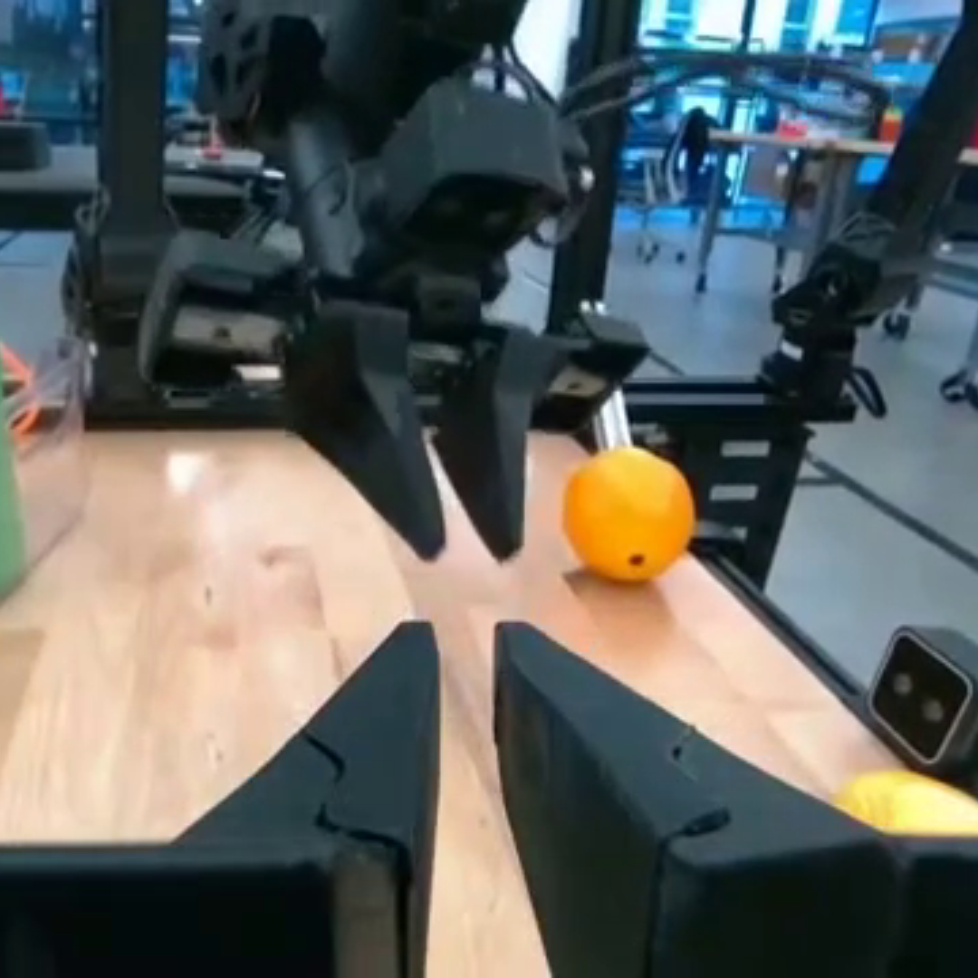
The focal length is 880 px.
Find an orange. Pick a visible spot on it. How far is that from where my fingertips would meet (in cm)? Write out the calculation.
Where the fingertips would meet: at (461, 652), depth ≈ 11.0 cm
Orange: at (628, 517), depth ≈ 49.5 cm
Ahead = object depth - fingertip depth = 49.5 - 11.0 = 38.5 cm
Right of the fingertips ≈ 13.0 cm
Down from the fingertips ≈ -0.8 cm
Straight-line distance = sqrt(ahead^2 + right^2 + down^2) = sqrt(38.5^2 + 13.0^2 + (-0.8)^2) = 40.6 cm
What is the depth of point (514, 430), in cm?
29.5
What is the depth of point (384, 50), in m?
0.303
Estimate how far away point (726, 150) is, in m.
5.364
